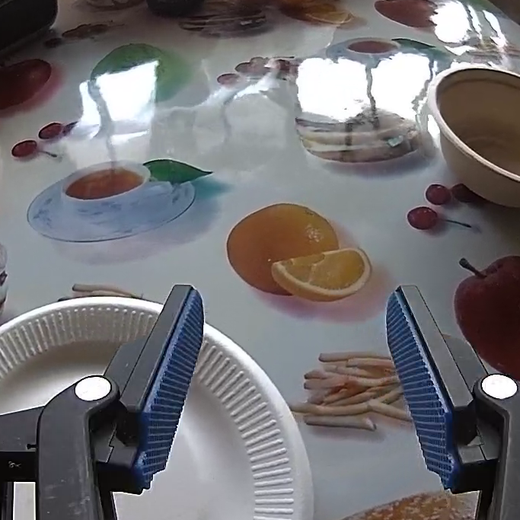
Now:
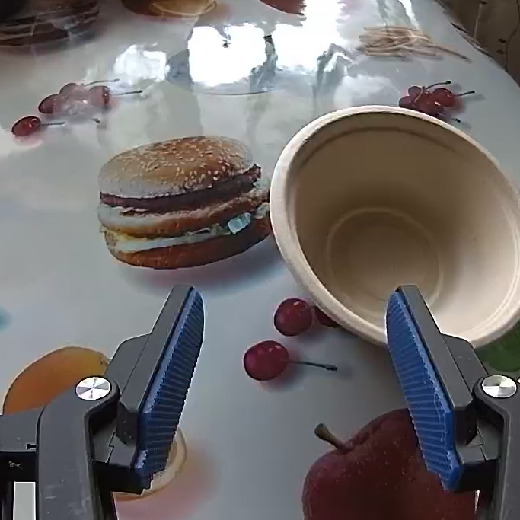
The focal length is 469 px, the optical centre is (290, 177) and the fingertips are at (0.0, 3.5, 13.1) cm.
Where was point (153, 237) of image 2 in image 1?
[337, 144]
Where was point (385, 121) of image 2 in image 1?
[489, 75]
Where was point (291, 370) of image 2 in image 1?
[440, 224]
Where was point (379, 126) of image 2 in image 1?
[486, 78]
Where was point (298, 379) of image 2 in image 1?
[445, 230]
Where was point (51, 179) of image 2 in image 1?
[251, 112]
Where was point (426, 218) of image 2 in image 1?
out of view
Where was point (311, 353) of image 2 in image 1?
[453, 216]
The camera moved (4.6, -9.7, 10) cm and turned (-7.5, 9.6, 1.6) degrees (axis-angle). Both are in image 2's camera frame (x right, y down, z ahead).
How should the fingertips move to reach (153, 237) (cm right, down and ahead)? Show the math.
Same point in image 1: (337, 144)
Lens distortion: small
Without the rotation = (337, 144) rotated by (7.5, -9.6, -1.6) degrees = (256, 81)
Shift in y = 81 - 237 = -156 px
Pixels from centre = 81 - 177 = -96 px
Depth = (focal length * move down - pixels from centre * move ahead) / shift = (469 * (-9.7) - (-96) * 10) / (-156) = (-4549.3 - (-960)) / (-156) = -3589.3 / (-156) = 23.0 cm
Right of the camera ≈ -7.0 cm
Down from the camera ≈ 3.1 cm
From the fingertips = (right, down, depth) - fingertips = (-7.0, 3.1, 23.0) - (0.0, 3.5, 13.1) = (-7.0, -0.4, 9.9) cm
Would closing now pinch that exact spot? no
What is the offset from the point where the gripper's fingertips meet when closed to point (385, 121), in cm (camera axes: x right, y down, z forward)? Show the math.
Same point in image 1: (489, 75)
Lens distortion: too large to triangulate
Depth by eye ≈ 23.8 cm
Right of the camera = (x - centre x) * depth / focal length = (385 - 290) * 23.8 / 469 = 4.8 cm
Down from the camera = (y - centre y) * depth / focal length = (121 - 177) * 23.8 / 469 = -2.8 cm
From the fingertips = (right, down, depth) - fingertips = (4.8, -2.8, 23.8) - (0.0, 3.5, 13.1) = (4.8, -6.3, 10.7) cm
Would closing now pinch that exact spot? no
